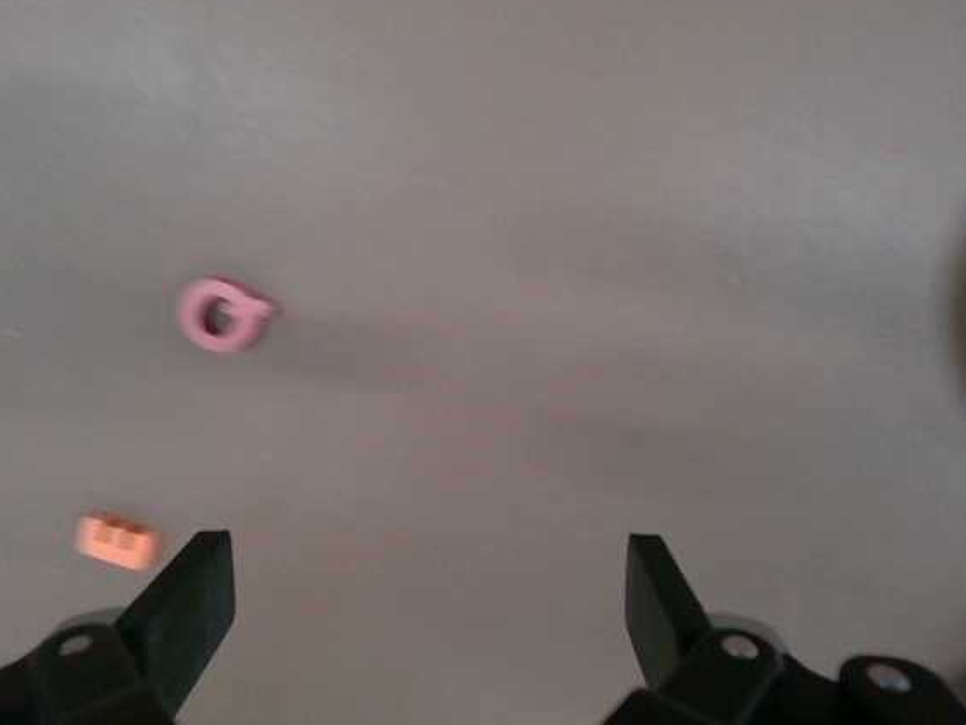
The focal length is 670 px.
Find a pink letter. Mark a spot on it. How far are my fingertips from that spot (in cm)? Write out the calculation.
Where the fingertips would meet: at (429, 570), depth: about 16.4 cm
Pink letter: at (223, 315), depth: about 30.4 cm
Forward = object depth - fingertip depth = 30.4 - 16.4 = 14.0 cm
Right of the fingertips: about -10.2 cm
Down from the fingertips: about -6.4 cm
Total distance = sqrt(forward^2 + right^2 + down^2) = sqrt(14.0^2 + (-10.2)^2 + (-6.4)^2) = 18.5 cm
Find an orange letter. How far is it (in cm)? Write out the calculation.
Location: (119, 539)
Opposite edges: (109, 564), (124, 520)
Size in the image = sqrt((124 - 109)^2 + (564 - 520)^2) = 46 px
Actual size: about 2.3 cm
Distance from the camera = focal length * actual size / size in the image = 670 * 2.3 / 46 = 33.5 cm
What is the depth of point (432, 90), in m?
0.280
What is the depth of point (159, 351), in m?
0.309
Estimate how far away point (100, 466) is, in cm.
32.2
